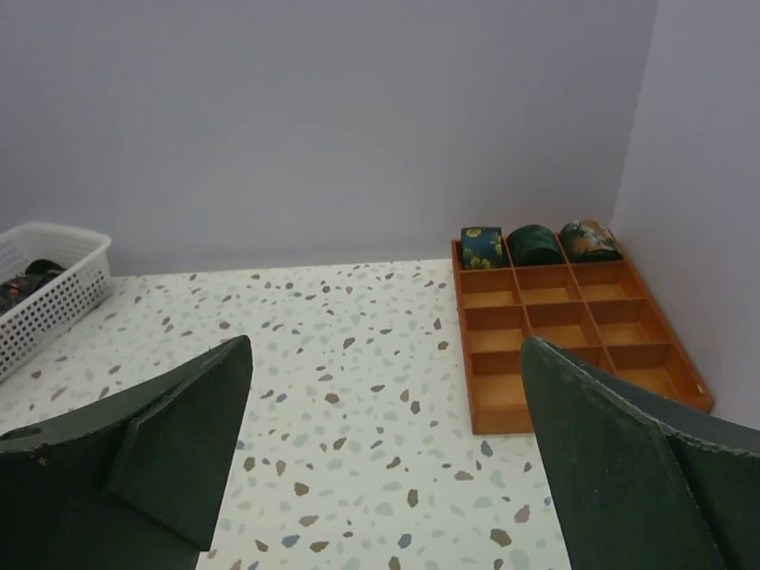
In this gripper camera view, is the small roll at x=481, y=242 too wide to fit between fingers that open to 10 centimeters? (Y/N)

N

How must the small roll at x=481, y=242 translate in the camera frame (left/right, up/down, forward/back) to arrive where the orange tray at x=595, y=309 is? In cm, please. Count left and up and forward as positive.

[-14.8, -9.9, -6.3]

